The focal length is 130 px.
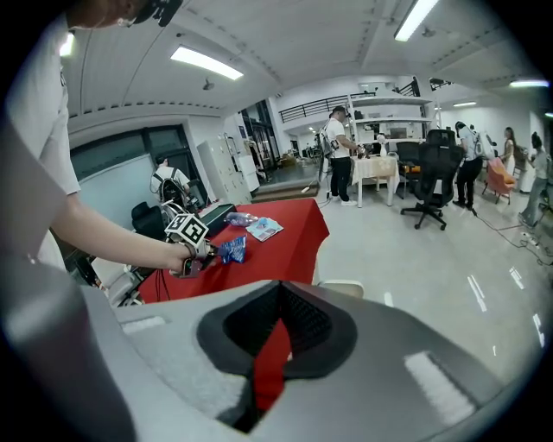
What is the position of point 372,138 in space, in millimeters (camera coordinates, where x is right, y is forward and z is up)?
(2046, 2230, 1646)

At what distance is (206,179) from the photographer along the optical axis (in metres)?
3.363

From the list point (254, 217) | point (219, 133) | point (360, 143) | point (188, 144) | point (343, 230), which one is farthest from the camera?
point (219, 133)

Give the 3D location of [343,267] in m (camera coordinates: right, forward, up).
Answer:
(0.649, 1.171, -0.519)

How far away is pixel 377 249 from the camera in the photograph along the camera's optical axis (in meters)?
1.222

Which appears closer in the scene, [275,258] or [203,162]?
[275,258]

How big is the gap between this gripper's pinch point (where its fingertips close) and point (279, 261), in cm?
28.4

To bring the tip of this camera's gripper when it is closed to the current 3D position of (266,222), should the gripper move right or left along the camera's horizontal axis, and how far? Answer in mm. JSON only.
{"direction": "left", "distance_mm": 43}

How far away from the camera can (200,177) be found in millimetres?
3222

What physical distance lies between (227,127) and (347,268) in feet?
15.727

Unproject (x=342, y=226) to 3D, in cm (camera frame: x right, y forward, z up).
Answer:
(91.8, 174.8, -16.8)

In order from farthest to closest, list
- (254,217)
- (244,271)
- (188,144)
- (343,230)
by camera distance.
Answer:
(188,144)
(343,230)
(254,217)
(244,271)

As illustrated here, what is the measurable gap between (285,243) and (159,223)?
6.698 ft

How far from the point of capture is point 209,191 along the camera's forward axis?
3.462 metres

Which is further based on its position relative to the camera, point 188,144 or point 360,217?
point 188,144

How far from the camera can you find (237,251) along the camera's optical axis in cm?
43.2

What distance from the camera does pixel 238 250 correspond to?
433mm

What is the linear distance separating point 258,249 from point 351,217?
1874 millimetres

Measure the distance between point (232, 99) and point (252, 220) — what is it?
13.556ft

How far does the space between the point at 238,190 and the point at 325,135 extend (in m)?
2.626

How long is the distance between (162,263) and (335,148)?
2.286m

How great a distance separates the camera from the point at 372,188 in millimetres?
2565

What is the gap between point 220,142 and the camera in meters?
3.073

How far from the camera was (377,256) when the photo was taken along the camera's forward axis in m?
1.136

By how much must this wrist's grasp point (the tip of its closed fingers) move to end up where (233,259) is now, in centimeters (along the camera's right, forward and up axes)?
(-14.4, 31.7, -10.0)

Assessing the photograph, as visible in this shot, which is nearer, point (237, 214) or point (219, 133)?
point (237, 214)

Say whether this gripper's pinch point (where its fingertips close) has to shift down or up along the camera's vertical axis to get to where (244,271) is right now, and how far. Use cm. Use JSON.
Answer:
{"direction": "down", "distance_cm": 11.8}
